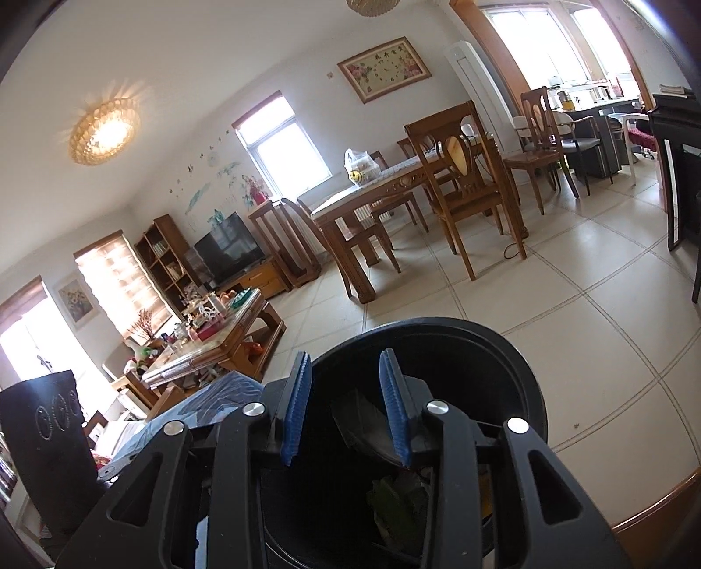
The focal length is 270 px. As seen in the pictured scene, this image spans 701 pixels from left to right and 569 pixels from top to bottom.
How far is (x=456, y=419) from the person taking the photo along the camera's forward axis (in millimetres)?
74

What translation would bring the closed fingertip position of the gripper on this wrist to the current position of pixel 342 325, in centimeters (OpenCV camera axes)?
(-1.2, 20.0, 184.4)

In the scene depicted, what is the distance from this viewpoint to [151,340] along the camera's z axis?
127.20 inches

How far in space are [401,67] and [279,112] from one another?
1.65 metres

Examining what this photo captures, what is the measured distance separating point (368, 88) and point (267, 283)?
2825 millimetres

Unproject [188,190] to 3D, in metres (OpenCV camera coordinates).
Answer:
(-2.381, -1.589, 3.430)

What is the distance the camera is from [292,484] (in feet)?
0.76

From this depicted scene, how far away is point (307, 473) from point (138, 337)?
167.25 inches

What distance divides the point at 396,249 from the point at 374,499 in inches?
101.31

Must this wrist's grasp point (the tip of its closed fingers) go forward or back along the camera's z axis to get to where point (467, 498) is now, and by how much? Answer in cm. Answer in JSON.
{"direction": "back", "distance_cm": 8.3}

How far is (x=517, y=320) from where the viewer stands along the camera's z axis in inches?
42.51

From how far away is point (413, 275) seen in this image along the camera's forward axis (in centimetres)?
204.4

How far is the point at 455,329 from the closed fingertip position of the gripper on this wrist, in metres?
0.15

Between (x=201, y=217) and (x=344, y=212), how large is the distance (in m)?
2.95

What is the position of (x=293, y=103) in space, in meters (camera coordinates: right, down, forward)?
(-0.638, -2.411, 2.751)

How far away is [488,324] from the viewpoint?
117.9cm

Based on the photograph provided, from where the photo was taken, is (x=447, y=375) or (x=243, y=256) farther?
(x=243, y=256)

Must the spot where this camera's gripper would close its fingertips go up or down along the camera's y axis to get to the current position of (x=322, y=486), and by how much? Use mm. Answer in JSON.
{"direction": "down", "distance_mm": 197}

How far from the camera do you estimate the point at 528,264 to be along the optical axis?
1.35m

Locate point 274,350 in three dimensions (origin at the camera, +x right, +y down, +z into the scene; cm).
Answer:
(-58.4, 48.5, 220.8)

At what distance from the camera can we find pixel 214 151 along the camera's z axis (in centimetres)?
312.9

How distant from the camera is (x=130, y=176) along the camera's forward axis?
2.98m

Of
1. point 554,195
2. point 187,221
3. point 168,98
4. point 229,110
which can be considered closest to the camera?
point 554,195

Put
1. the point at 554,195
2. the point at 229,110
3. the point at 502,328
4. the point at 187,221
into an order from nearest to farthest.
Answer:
the point at 502,328 → the point at 554,195 → the point at 229,110 → the point at 187,221

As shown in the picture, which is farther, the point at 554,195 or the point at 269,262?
the point at 269,262

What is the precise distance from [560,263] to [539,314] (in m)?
0.44

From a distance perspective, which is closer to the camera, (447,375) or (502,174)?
(447,375)
